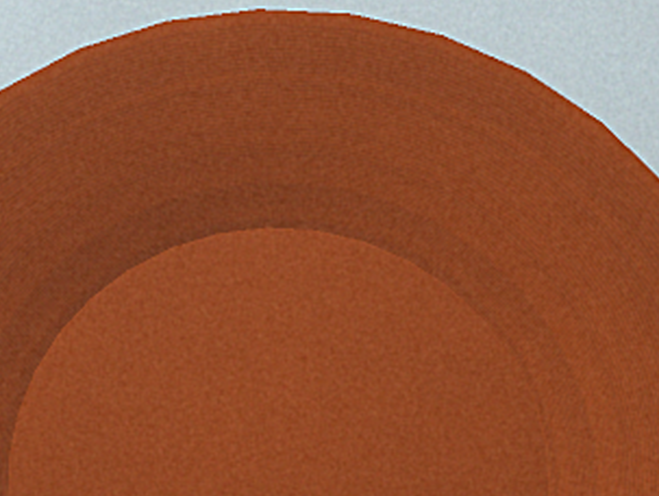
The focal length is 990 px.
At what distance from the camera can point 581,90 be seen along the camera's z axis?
0.248m

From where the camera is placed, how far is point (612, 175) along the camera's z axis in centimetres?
23.4

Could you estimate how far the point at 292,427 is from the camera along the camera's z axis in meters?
0.252

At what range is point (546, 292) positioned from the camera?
245 millimetres

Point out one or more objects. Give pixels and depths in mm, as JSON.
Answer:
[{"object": "plate", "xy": [270, 410], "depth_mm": 251}]
